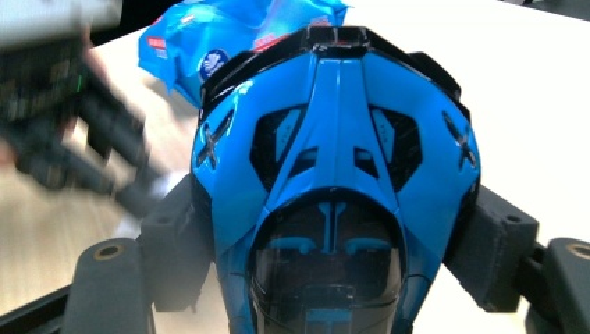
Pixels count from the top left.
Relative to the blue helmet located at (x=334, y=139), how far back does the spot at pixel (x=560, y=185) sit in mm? 146
